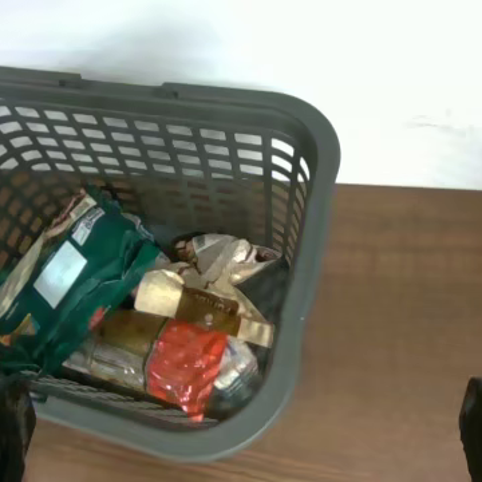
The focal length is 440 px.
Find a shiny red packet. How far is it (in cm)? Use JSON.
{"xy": [185, 360], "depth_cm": 44.9}
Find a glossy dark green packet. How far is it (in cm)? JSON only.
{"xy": [86, 261], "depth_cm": 44.3}
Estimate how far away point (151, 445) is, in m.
0.268
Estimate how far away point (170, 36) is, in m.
0.478
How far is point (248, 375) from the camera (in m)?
0.461
